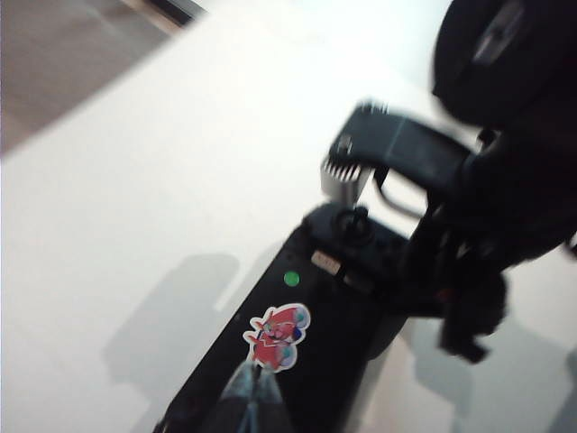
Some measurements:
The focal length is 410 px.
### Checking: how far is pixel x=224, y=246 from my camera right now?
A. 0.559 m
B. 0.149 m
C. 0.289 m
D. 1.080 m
C.

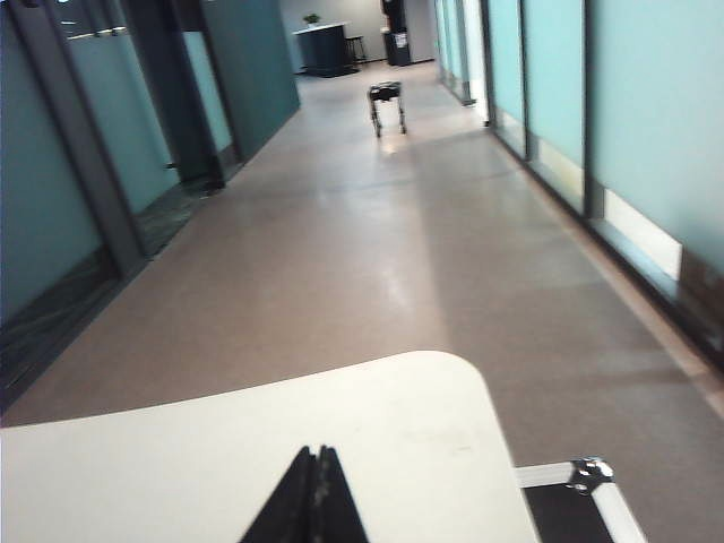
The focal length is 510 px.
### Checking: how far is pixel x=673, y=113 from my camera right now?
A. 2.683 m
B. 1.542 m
B.

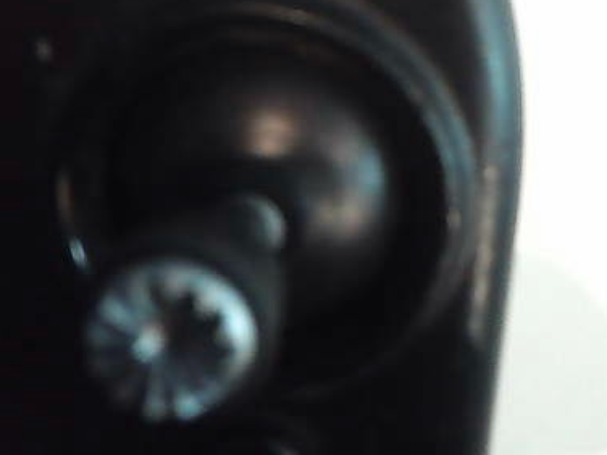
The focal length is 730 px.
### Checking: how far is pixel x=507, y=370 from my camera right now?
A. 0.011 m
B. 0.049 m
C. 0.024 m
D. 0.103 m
D.

